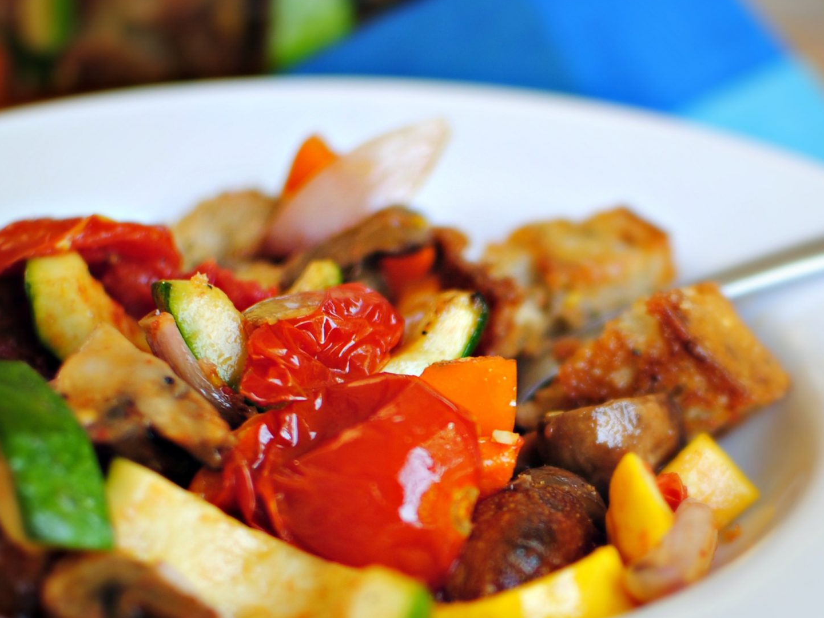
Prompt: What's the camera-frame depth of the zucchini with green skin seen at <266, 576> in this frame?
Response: 32.0 centimetres.

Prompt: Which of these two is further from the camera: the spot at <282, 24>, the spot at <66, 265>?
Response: The spot at <282, 24>, it's more distant.

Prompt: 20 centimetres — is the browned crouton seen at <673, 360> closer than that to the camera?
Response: nope

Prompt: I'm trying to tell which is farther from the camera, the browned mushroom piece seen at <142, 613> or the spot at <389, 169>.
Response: Probably the spot at <389, 169>.

